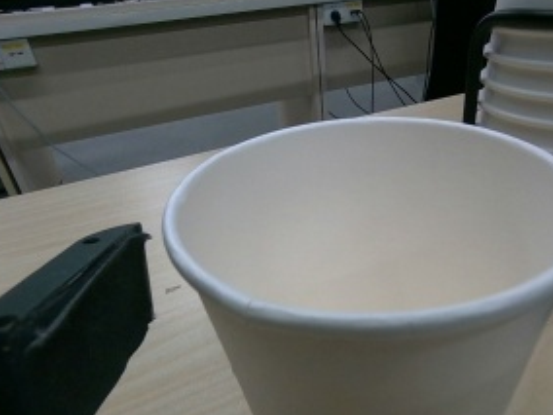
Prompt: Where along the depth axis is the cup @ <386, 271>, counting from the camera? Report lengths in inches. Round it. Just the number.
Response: 5

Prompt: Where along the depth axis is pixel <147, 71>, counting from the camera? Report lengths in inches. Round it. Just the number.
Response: 58

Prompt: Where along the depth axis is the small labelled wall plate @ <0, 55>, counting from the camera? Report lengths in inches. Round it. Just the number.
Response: 52

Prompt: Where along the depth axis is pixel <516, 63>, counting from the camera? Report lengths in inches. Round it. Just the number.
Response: 7

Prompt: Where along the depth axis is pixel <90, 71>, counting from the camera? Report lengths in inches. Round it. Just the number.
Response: 55

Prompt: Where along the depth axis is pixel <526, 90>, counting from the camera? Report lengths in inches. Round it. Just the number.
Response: 7

